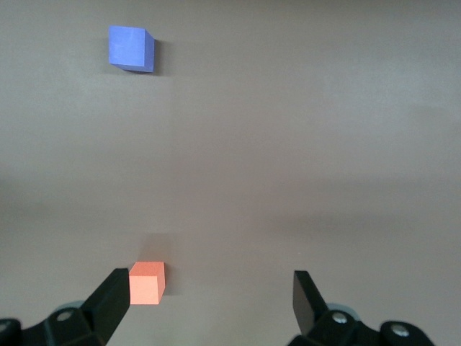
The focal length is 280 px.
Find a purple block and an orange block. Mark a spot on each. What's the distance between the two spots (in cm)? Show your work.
Purple block: at (130, 48), depth ≈ 46.0 cm
Orange block: at (148, 283), depth ≈ 54.5 cm
Gap across the image ≈ 42.3 cm
Depth gap = 54.5 − 46.0 = 8.5 cm
Distance = √(gap across the image² + depth gap²) = √(42.3² + 8.5²) = 43.1 cm
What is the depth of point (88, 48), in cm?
51.4
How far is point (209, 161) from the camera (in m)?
0.560
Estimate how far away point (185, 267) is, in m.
0.603
